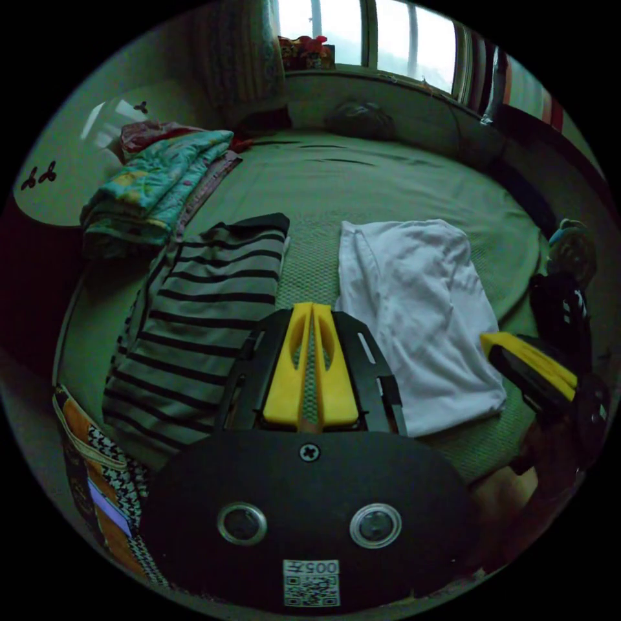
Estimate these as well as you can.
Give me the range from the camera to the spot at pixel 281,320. 10.5 cm.
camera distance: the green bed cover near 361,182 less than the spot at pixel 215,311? Nope.
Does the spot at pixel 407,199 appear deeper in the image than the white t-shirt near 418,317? Yep.
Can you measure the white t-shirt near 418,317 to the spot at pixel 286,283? 19.2 cm.
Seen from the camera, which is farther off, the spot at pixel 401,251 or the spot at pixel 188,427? The spot at pixel 401,251.
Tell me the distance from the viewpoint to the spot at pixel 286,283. 25.3 cm.
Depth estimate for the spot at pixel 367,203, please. 34.1 cm.
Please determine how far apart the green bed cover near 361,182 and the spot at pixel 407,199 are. 12.7 cm.
